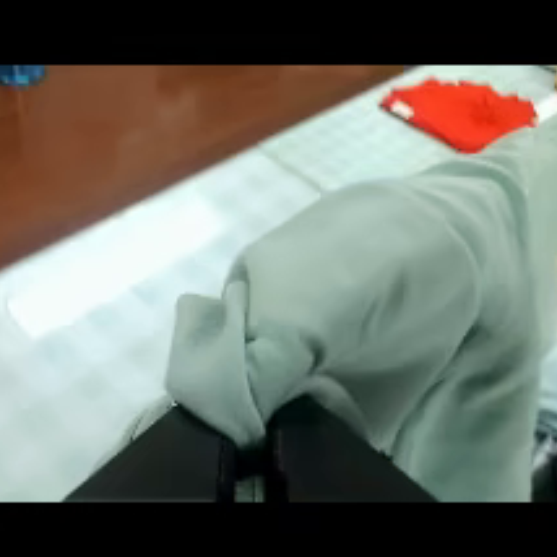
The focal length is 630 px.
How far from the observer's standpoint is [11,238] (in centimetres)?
84.2

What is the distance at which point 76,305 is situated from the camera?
805 millimetres

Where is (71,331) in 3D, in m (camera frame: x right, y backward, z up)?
(-0.261, -0.780, -0.067)

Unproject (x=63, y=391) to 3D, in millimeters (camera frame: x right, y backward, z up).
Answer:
(-253, -727, -134)

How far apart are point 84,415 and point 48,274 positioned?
21.5 centimetres

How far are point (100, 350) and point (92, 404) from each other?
0.076m

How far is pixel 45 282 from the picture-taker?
0.818 metres

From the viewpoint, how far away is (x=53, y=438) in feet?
2.262

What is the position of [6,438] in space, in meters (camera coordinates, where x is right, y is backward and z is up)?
(-0.301, -0.678, -0.177)

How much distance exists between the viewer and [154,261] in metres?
0.876

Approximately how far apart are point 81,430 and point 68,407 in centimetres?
3.4

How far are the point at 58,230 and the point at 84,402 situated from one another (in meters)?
0.274

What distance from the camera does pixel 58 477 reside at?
66.3 centimetres

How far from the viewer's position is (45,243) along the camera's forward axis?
859 millimetres

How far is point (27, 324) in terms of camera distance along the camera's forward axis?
0.773m

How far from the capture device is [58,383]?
28.82 inches
